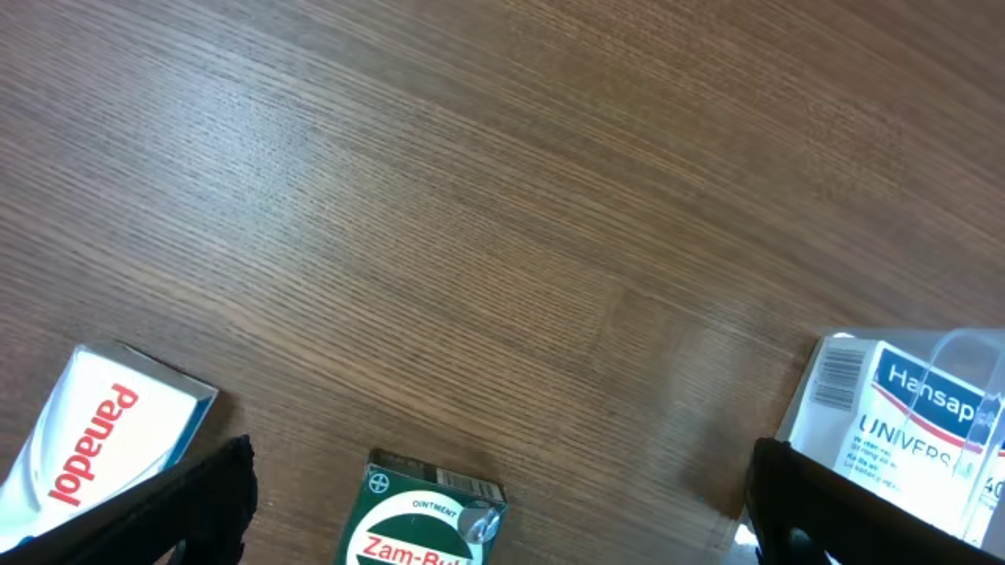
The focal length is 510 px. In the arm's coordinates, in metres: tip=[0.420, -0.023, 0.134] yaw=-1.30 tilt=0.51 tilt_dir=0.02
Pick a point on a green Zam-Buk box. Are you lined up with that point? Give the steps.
Green Zam-Buk box: at (427, 515)
Where the gripper would land: (459, 365)
Gap right in the picture ≈ -0.013 m
Gap up in the picture ≈ -0.059 m
Picture right, in the arm's axes = (cos(yaw), sin(yaw)) = (cos(-1.30), sin(-1.30)) = (0.267, -0.964)
Picture up, in the arm's axes = (-sin(yaw), cos(yaw)) = (0.964, 0.267)
Move = gap right × picture right + gap up × picture up = -0.013 × (0.267, -0.964) + (-0.059) × (0.964, 0.267) = (-0.060, -0.003) m
New position = tip + move = (0.420, -0.023) + (-0.060, -0.003) = (0.360, -0.026) m
Length of the move = √((-0.060)² + (-0.003)²) = 0.060 m
Lined up (within 0.02 m)? 0.060 ≥ 0.02, so no
